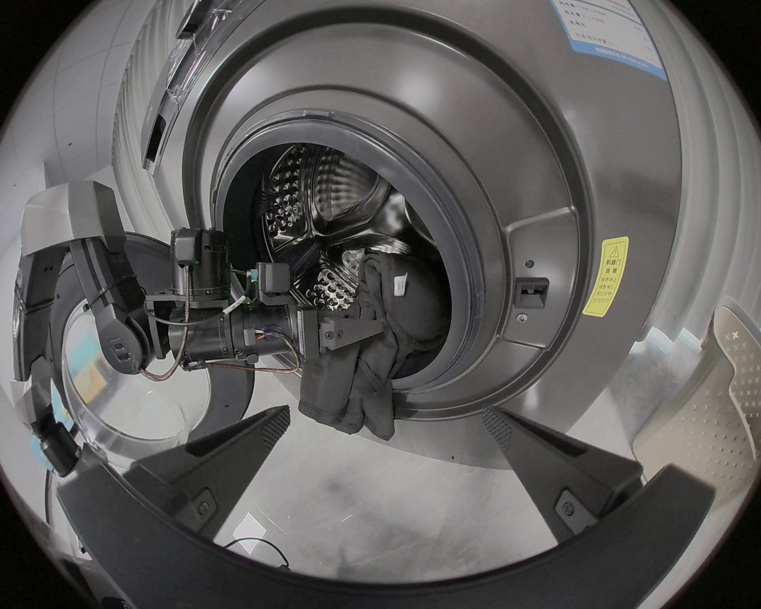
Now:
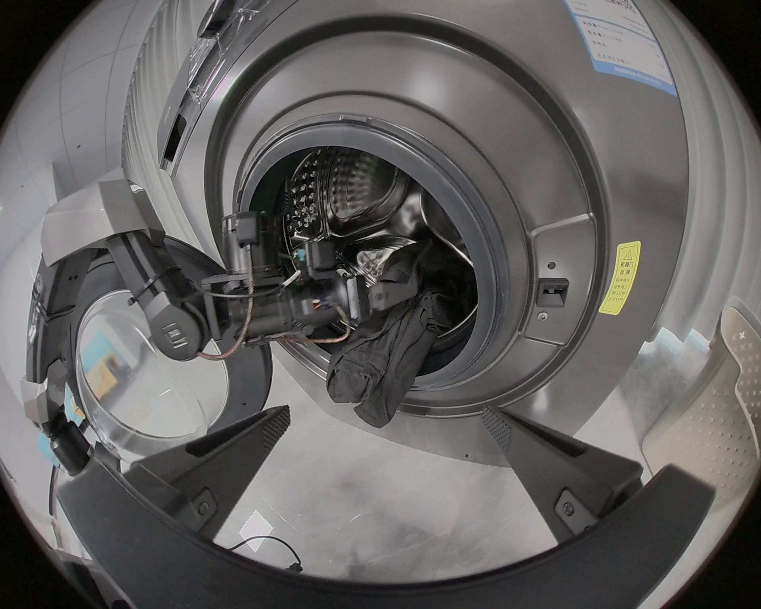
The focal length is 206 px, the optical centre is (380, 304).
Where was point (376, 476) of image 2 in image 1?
[363, 478]
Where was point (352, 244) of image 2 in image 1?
[337, 243]
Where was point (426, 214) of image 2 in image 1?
[409, 213]
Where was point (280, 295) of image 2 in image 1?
moved
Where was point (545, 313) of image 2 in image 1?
[524, 315]
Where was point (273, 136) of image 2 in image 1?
[245, 133]
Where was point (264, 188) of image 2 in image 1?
[239, 187]
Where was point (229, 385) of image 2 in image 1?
[211, 386]
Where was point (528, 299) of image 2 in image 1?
[506, 300]
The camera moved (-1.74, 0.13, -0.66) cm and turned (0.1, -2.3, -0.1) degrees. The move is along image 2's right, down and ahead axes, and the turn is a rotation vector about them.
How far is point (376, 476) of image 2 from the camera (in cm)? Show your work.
In image 1: (363, 478)
Lens distortion: too large to triangulate
Depth ≈ 42.3 cm
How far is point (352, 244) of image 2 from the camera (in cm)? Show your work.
In image 1: (337, 243)
Lens distortion: small
With the camera's turn undone = (337, 243) rotated by (-0.1, 2.3, 0.1) degrees = (346, 244)
Disparity in x = 346 - 352 = -6 px, too small to triangulate
Depth ≈ 52.7 cm
